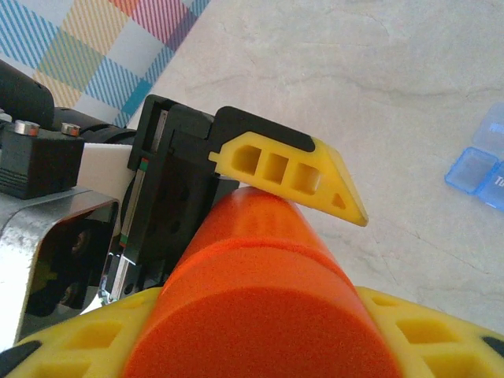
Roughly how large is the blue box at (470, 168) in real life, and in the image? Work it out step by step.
Actual size: about 3.9 cm
Edge pixels: (457, 188), (483, 151)
Size in pixels = sqrt((483 - 457)^2 + (188 - 151)^2) = 45 px
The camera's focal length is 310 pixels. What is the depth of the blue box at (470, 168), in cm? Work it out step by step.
Depth = focal length * actual size / size in pixels = 310 * 3.9 / 45 = 26.9 cm
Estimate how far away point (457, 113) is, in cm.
31.0
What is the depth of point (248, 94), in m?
0.471
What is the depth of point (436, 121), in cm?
31.9
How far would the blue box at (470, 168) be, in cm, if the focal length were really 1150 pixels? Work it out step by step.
Depth = focal length * actual size / size in pixels = 1150 * 3.9 / 45 = 99.7 cm
